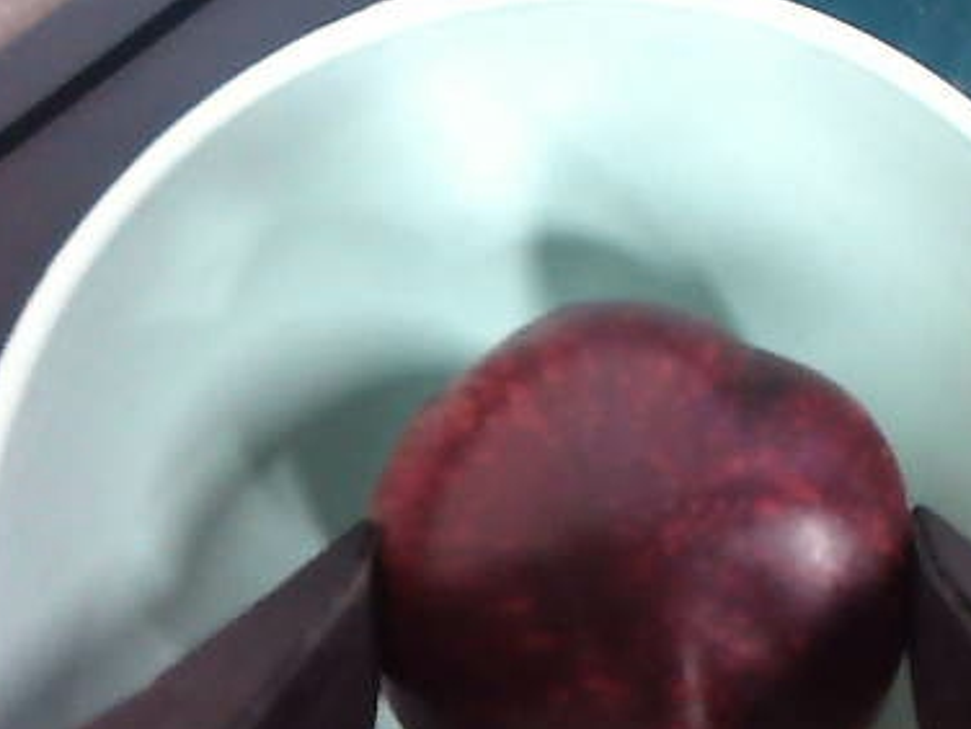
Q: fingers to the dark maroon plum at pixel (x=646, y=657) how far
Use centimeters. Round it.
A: It measures 2 centimeters.
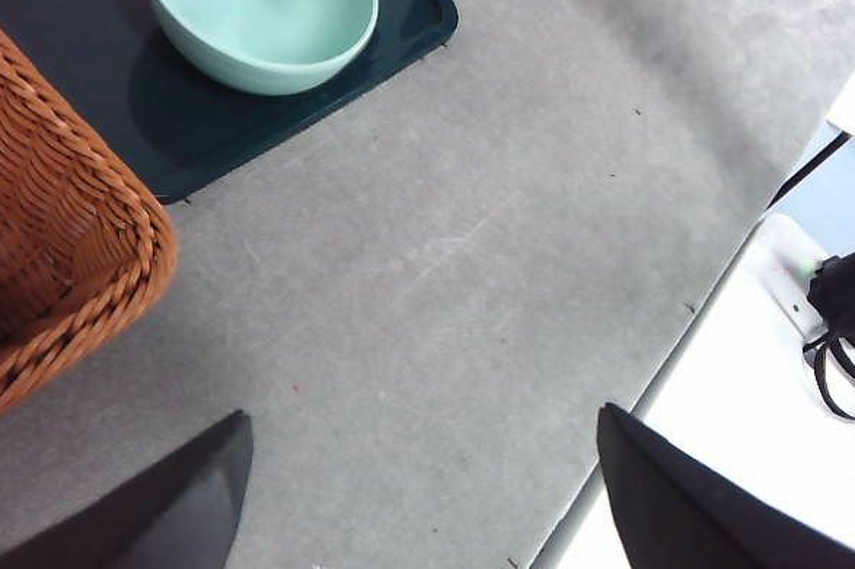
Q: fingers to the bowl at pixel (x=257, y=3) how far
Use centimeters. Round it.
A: It measures 35 centimeters.
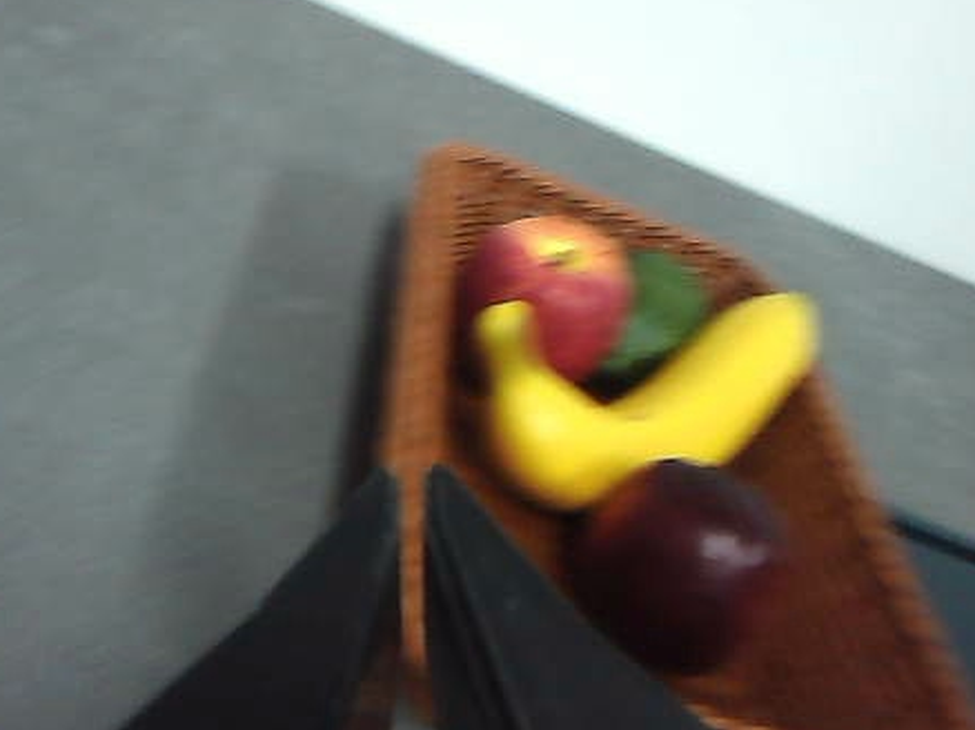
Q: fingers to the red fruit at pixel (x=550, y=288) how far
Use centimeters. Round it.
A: It measures 27 centimeters.
